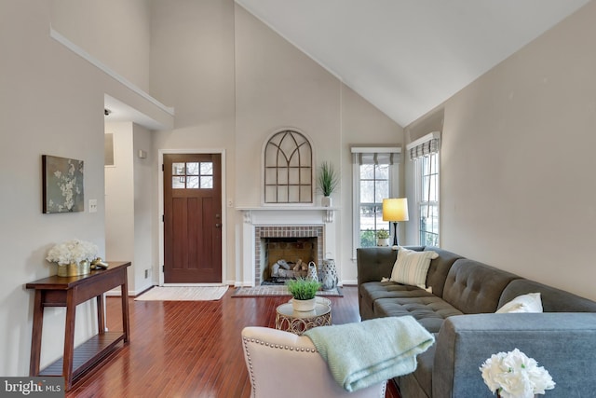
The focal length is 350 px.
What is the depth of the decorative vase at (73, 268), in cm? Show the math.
Endpoints: (56, 271), (90, 267)
Actual size ≈ 27.0 cm
Apparent size = √((90 − 56)² + (271 − 267)²) = 34 px
Depth = focal length × actual size / apparent size = 350 × 27.0 / 34 = 277.9 cm
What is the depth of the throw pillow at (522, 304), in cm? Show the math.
Endpoints: (495, 311), (543, 311)
Actual size ≈ 25.4 cm
Apparent size = 543 − 495 = 48 px
Depth = focal length × actual size / apparent size = 350 × 25.4 / 48 = 185.2 cm
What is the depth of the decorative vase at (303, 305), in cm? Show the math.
Endpoints: (292, 305), (315, 303)
Actual size ≈ 17.4 cm
Apparent size = √((315 − 292)² + (305 − 303)²) = 23 px
Depth = focal length × actual size / apparent size = 350 × 17.4 / 23 = 264.8 cm
